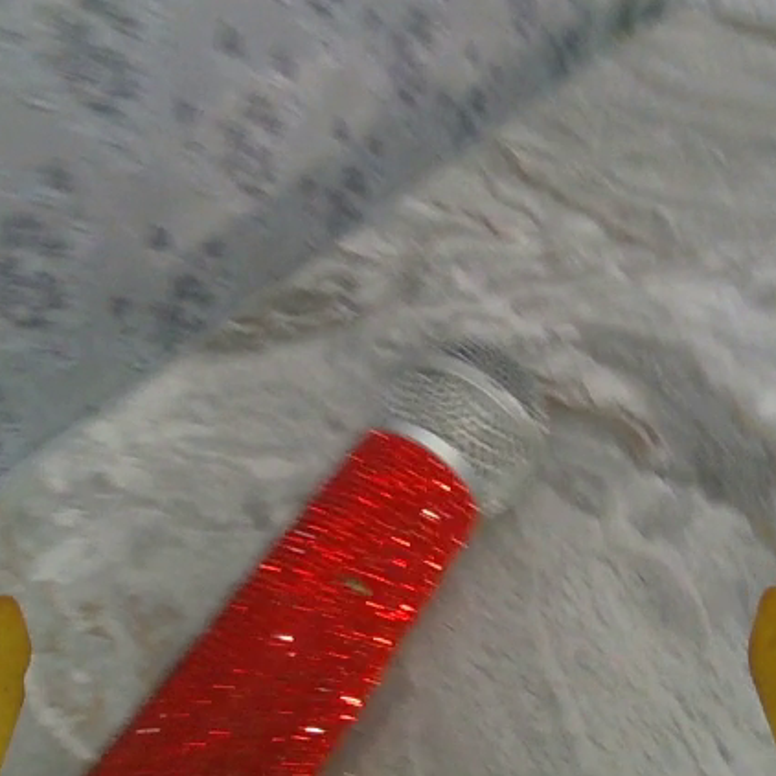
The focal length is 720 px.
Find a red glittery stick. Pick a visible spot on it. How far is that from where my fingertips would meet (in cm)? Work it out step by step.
Where the fingertips would meet: pixel (385, 632), depth ≈ 9.3 cm
Red glittery stick: pixel (328, 620), depth ≈ 16.0 cm
Ahead = object depth − fingertip depth = 16.0 − 9.3 = 6.7 cm
Right of the fingertips ≈ -1.2 cm
Down from the fingertips ≈ 2.2 cm
Distance = √(ahead² + right² + down²) = √(6.7² + (-1.2)² + 2.2²) = 7.2 cm
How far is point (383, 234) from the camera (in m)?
0.322
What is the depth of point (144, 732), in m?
0.144
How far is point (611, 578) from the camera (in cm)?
20.0
